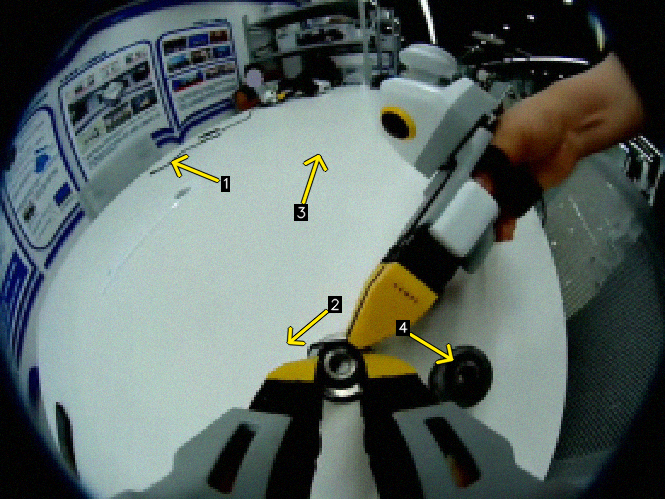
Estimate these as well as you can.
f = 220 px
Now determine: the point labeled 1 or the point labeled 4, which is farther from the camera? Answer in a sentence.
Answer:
It would be the point labeled 1.
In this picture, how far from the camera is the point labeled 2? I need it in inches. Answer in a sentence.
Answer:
It's roughly 6 inches from the lens.
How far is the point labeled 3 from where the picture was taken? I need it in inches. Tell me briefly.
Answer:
Maybe 14 inches.
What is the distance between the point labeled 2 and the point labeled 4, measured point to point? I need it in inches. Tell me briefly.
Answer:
Best guess: 4 inches.
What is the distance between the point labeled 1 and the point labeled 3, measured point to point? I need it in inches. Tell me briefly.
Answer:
About 22 inches apart.
